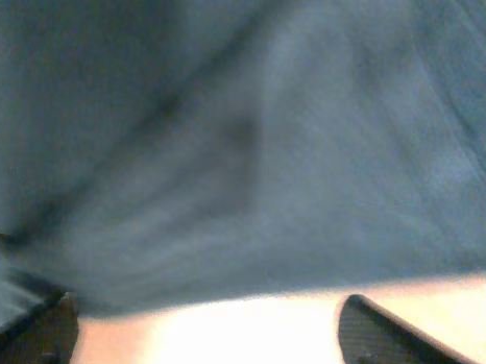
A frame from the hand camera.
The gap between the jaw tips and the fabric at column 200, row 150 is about 14.6 centimetres.
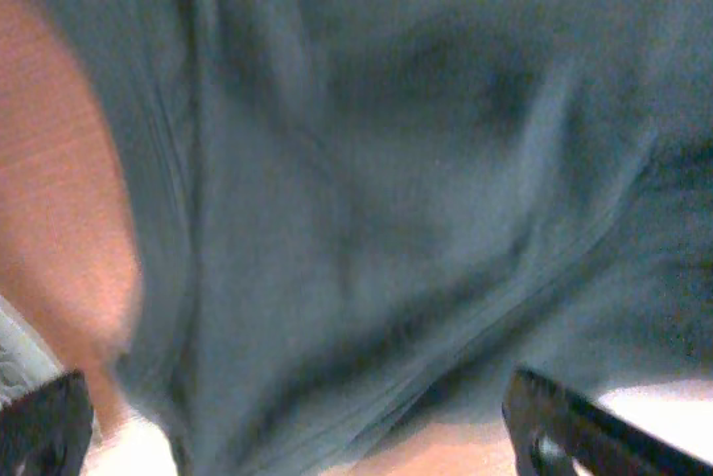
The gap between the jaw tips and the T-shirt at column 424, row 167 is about 12.6 centimetres.
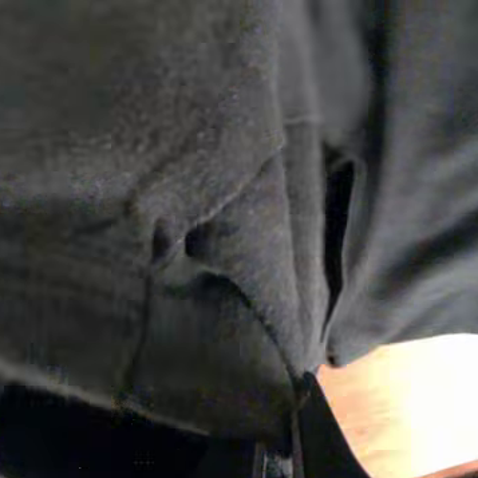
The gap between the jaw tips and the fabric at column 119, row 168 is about 11.0 centimetres.
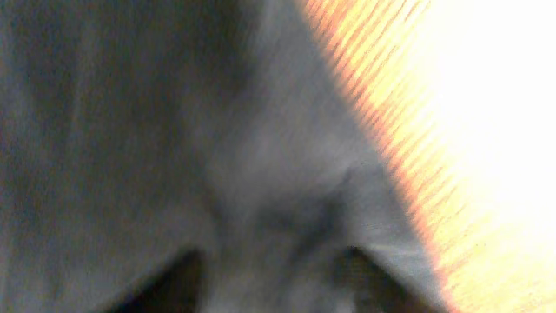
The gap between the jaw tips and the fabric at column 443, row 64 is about 7.5 centimetres.
